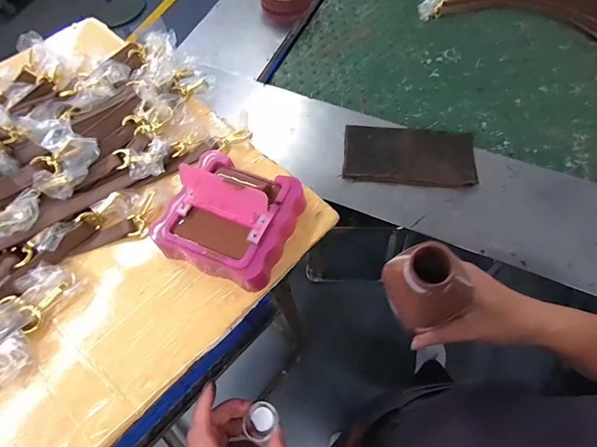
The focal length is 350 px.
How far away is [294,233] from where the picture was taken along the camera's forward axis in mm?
341

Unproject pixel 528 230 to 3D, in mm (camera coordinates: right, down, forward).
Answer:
(384, 11, 550)

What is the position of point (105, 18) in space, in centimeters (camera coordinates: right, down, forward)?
(-116.5, -125.0, 220.5)

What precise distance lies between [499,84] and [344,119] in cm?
36.3

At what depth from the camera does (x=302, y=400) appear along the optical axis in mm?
1151

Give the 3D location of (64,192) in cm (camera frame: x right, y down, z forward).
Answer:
(-22.0, -2.9, 34.7)

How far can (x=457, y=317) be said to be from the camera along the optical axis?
0.328 m

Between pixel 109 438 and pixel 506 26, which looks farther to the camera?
pixel 506 26

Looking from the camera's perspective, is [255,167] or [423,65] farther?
[423,65]

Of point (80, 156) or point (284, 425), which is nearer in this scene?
point (80, 156)

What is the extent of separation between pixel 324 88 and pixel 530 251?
1.680 ft

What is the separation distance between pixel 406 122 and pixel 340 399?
91.0cm

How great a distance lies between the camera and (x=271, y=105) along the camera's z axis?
712 mm

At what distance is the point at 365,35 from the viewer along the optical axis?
801 millimetres

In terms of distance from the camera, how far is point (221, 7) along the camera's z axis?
0.875 meters

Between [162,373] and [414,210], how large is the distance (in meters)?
0.447

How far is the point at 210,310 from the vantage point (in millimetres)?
314

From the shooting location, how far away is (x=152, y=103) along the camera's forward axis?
38.3cm

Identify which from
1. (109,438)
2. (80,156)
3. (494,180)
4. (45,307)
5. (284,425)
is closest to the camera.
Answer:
(109,438)

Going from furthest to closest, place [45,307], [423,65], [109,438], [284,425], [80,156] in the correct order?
[284,425]
[423,65]
[80,156]
[45,307]
[109,438]

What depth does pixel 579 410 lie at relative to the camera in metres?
0.242

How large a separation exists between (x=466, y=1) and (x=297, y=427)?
1.319m
